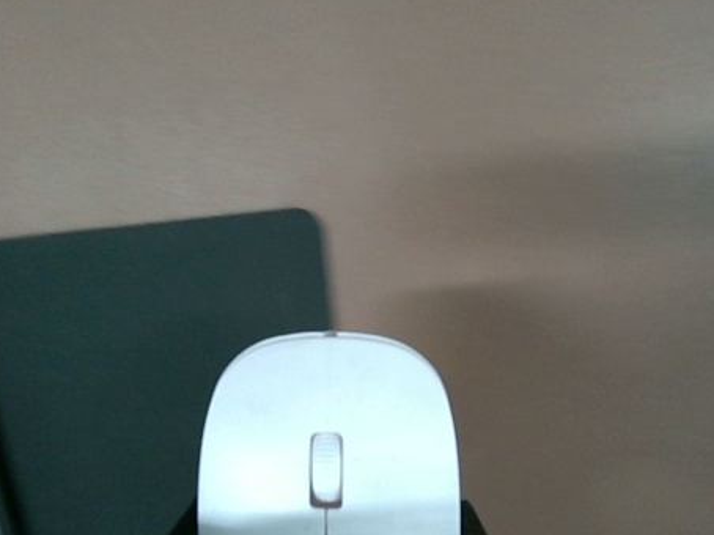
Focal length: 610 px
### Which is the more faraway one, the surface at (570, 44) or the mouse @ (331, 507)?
surface at (570, 44)

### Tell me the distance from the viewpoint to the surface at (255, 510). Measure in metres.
0.126

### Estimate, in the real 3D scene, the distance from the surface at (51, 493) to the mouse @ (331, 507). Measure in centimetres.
18.4

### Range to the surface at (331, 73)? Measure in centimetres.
22.1

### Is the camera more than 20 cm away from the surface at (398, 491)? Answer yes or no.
No.

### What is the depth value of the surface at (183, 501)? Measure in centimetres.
24.7

